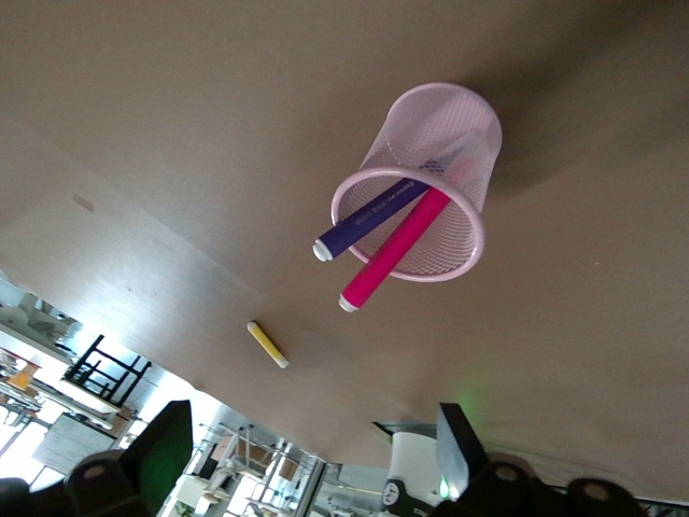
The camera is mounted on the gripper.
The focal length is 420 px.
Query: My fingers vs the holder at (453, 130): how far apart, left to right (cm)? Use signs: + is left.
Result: -7.5
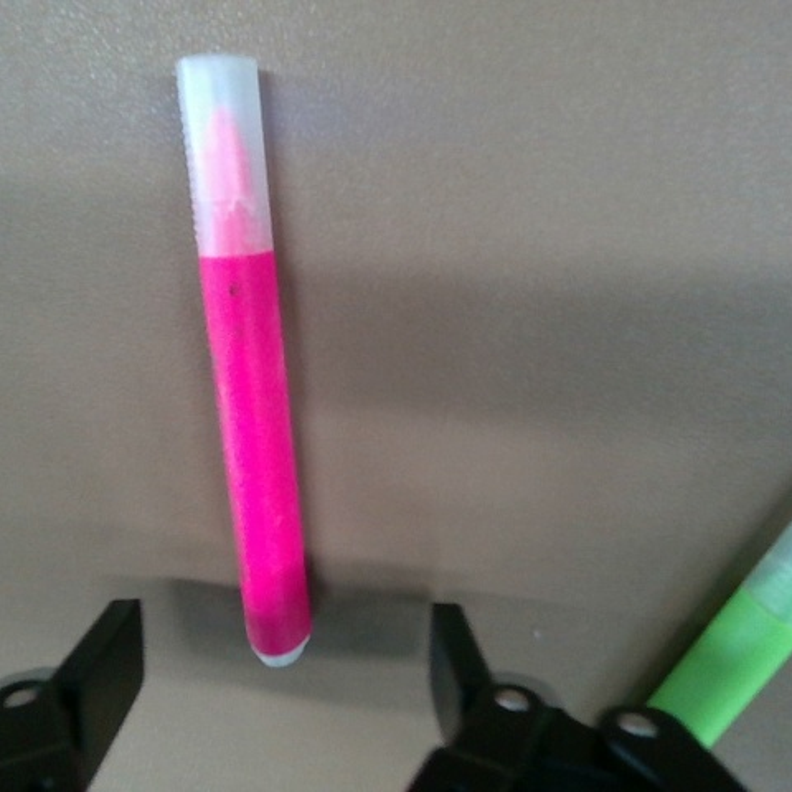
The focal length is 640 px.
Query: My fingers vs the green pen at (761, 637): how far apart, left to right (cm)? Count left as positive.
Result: -10.6
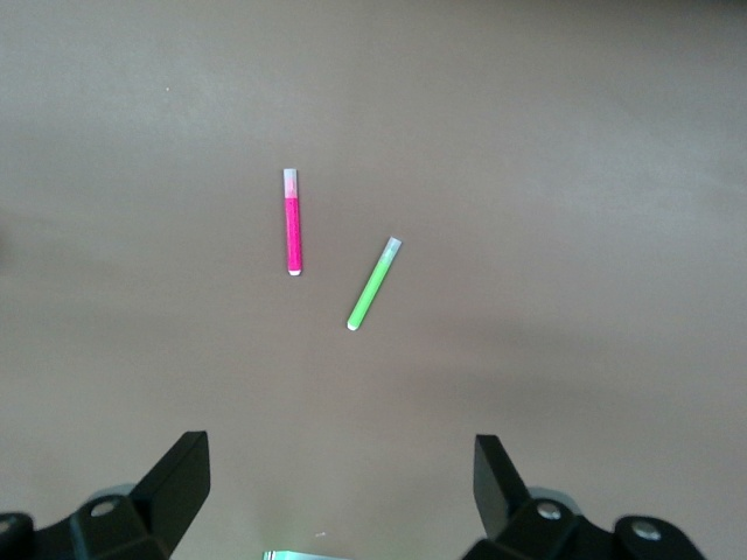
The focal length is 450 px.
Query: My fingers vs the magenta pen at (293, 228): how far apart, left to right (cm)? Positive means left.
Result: 8.9
